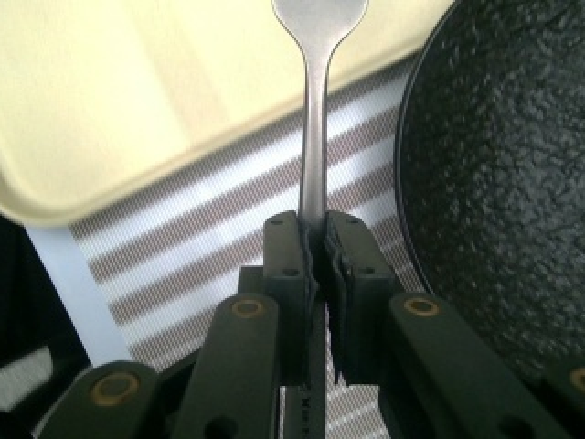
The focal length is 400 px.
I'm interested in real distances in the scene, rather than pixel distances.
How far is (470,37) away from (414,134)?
5.0cm

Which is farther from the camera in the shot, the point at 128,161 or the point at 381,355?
the point at 128,161

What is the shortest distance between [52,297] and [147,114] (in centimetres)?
10.3

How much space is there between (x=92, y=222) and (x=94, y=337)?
56 mm

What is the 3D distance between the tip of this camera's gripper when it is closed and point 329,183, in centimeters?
8.5

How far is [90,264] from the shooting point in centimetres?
18.6

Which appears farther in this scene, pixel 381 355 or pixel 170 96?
pixel 170 96

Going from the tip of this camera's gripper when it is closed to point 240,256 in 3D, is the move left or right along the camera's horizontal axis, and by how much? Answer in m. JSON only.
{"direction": "left", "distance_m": 0.029}

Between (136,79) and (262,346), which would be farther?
(136,79)

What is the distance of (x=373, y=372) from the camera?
8.0 centimetres

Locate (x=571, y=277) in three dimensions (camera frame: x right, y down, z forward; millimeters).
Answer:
(129, 27, 188)

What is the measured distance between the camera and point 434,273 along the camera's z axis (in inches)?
6.81

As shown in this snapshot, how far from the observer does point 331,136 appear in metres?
0.19

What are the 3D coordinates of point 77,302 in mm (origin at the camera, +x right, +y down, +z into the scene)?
(-104, 40, 186)

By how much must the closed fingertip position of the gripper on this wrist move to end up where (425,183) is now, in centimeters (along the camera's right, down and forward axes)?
(5.3, -2.4, 6.2)

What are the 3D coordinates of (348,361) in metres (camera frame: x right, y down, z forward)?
(0.011, 0.029, 0.080)

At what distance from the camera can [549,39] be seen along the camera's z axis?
18.5 centimetres

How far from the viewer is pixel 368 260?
8.3 cm

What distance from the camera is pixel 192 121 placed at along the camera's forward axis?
0.19 m

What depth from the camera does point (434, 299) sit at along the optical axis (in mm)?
76

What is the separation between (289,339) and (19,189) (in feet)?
0.57

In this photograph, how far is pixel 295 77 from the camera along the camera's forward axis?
0.19 m

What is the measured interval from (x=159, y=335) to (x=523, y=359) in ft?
0.55

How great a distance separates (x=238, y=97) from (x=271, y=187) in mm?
46

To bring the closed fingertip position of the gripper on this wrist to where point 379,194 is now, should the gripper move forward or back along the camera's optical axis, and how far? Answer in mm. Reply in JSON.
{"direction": "forward", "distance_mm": 81}
